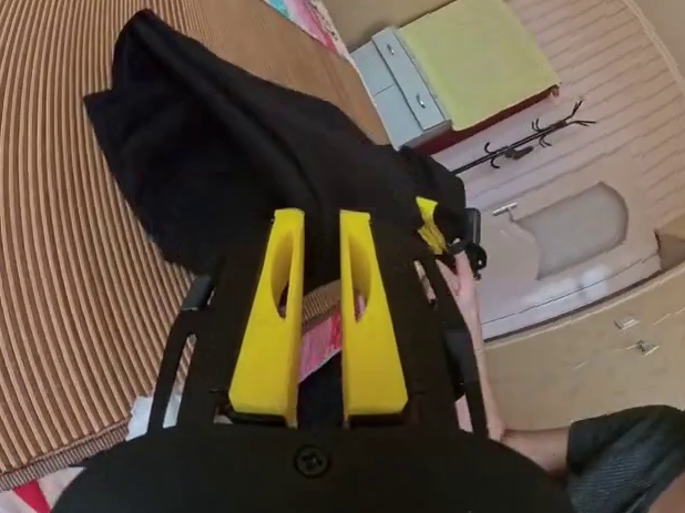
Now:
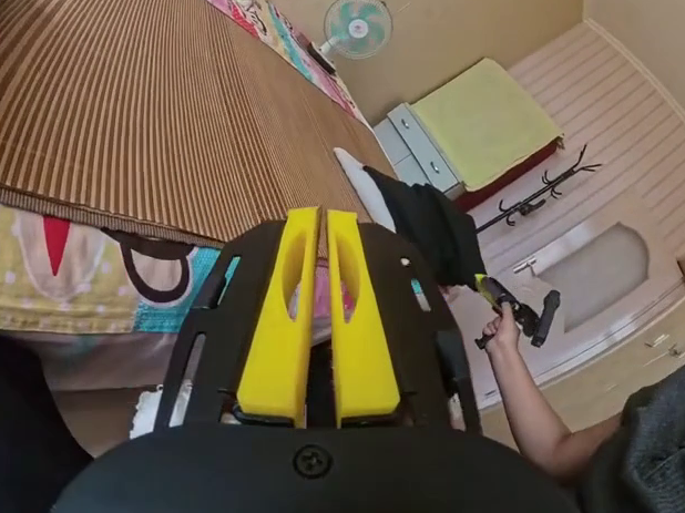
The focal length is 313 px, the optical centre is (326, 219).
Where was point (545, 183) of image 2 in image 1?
[535, 130]
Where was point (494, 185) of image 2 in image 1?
[482, 124]
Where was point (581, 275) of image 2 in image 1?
[559, 225]
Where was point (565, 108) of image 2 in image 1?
[565, 52]
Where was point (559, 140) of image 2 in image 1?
[554, 88]
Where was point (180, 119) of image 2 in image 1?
[99, 200]
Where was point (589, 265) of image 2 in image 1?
[567, 217]
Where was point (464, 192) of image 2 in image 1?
[450, 130]
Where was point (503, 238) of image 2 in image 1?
[485, 179]
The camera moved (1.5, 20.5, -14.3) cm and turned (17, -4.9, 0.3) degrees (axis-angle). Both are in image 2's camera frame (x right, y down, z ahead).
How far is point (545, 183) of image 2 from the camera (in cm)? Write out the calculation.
Same point in image 1: (535, 130)
Lens distortion: too large to triangulate
Depth ≈ 222.8 cm
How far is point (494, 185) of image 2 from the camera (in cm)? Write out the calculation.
Same point in image 1: (482, 124)
Lens distortion: too large to triangulate
Depth ≈ 235.7 cm
